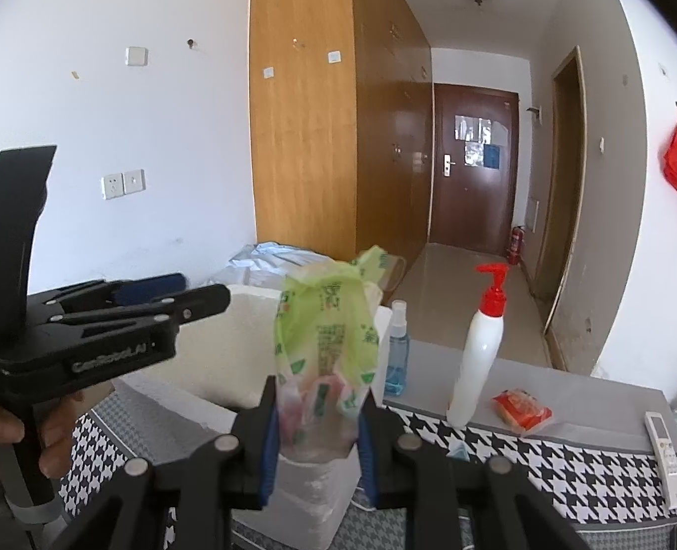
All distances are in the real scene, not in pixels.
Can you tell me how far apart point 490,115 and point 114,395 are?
3.904 m

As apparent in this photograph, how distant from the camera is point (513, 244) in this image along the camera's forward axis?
313.7cm

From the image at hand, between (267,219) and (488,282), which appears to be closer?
(267,219)

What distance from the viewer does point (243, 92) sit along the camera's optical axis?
1.320 m

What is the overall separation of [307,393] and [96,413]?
419mm

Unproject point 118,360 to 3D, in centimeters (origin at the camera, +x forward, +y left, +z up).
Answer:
(9.4, 8.7, -3.2)

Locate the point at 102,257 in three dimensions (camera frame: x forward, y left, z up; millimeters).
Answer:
(851, 834, 88)

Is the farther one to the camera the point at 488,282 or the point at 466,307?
the point at 488,282

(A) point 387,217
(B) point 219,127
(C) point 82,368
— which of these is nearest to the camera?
(C) point 82,368

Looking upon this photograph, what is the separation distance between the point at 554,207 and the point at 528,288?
84.4 cm

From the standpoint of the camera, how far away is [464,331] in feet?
6.153

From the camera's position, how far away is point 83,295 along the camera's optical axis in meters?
0.140

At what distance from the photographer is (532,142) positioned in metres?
2.738

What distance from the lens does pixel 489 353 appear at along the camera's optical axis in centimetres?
28.0

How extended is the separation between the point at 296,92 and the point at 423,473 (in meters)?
1.534

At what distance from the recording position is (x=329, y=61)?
1151 mm

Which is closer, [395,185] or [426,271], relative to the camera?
[395,185]

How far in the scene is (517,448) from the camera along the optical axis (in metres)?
0.277

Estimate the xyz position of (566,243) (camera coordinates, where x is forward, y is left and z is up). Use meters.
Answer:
(2.075, -1.956, 0.324)

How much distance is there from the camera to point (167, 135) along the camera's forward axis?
100.3cm

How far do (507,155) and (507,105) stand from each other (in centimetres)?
62.6

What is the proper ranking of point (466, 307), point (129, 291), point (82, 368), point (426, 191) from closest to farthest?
point (82, 368)
point (129, 291)
point (466, 307)
point (426, 191)

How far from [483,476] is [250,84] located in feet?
5.687
